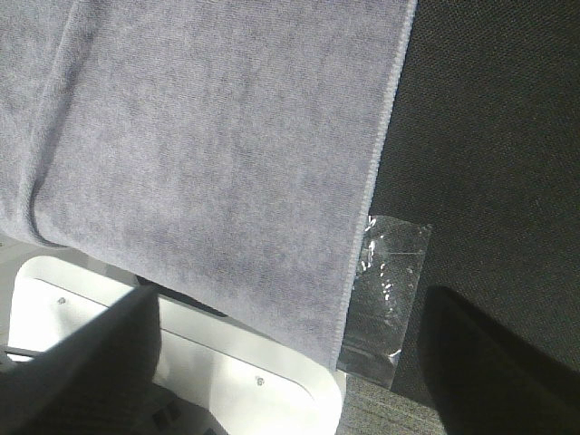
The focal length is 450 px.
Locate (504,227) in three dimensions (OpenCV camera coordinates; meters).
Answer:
(0.133, 0.016, 0.284)

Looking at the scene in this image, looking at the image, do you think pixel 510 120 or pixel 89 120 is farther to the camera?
pixel 89 120

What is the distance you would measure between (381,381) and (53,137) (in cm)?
30.4

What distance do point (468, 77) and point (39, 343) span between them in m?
0.666

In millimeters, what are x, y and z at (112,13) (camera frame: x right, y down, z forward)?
(-123, -131, 318)

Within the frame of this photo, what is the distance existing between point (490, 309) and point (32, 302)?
2.004 feet

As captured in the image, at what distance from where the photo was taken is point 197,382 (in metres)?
0.593

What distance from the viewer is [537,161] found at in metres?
0.272

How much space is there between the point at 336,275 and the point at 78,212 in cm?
20.7

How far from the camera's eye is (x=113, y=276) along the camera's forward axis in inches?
24.84

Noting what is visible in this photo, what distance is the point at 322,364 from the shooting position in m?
0.334

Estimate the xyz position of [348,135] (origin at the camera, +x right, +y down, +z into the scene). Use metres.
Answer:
(0.038, -0.043, 0.295)

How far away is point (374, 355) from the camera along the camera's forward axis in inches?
12.70

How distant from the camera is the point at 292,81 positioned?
29.6 cm

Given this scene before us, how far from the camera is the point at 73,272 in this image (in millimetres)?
636

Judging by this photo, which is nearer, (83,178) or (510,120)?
(510,120)

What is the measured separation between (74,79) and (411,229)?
0.264 m

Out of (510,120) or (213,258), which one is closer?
(510,120)

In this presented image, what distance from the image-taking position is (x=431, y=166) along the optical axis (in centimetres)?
28.7

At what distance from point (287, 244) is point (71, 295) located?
44.0cm

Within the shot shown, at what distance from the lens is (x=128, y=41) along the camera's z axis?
1.047ft
